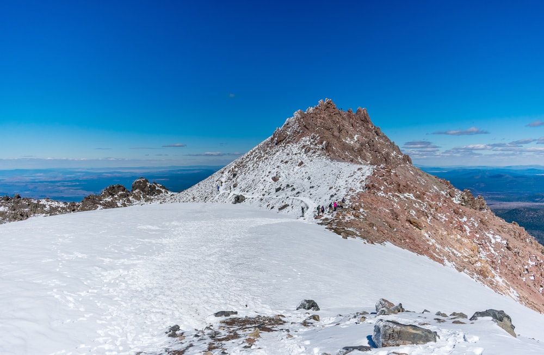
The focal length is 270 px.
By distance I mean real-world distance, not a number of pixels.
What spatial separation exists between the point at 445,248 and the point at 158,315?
112 feet

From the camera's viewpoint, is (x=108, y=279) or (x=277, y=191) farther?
(x=277, y=191)

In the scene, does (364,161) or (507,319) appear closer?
(507,319)

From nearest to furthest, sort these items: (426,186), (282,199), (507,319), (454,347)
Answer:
(454,347) < (507,319) < (282,199) < (426,186)

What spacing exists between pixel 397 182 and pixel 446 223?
8.98 metres

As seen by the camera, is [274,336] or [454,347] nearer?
[454,347]

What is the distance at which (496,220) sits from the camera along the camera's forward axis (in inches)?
1892

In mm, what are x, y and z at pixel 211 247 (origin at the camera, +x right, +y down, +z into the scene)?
(-4680, 5421, 20891)

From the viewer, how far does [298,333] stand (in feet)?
32.1

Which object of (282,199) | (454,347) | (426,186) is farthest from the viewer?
(426,186)

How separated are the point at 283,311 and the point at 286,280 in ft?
11.7

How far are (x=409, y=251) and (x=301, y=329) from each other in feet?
73.2

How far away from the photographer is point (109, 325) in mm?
10523

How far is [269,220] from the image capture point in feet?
112

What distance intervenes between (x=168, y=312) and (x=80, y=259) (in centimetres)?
759

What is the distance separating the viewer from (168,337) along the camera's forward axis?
10.3 meters

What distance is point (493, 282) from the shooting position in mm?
29625

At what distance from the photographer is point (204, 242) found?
2208 cm

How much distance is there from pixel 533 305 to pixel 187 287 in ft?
126

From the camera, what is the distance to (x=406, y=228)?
3312 centimetres

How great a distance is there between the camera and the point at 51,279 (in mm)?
12641

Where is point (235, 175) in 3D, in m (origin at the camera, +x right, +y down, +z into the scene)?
(-9.96, -0.44, 72.81)

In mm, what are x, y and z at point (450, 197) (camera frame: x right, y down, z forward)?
(44871, 4917, 67375)
